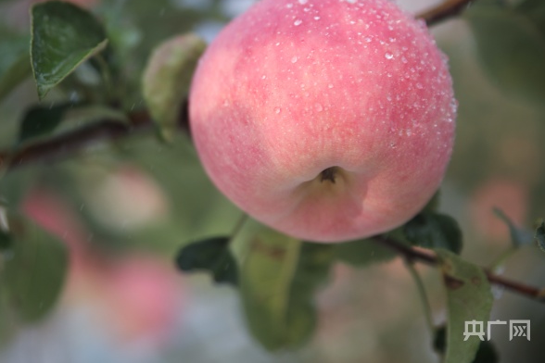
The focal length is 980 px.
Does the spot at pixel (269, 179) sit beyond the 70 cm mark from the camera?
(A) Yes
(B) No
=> B
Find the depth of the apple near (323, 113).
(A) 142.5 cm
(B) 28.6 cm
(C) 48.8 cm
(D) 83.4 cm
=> B
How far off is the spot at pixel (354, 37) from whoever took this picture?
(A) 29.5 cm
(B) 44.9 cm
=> A
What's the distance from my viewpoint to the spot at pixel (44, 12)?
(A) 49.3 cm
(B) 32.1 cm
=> B
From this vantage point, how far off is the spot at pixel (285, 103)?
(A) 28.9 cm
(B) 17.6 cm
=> A
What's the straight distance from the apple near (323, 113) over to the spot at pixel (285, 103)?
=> 1.2 cm
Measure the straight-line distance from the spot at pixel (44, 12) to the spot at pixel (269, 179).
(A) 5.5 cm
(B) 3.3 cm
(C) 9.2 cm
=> C
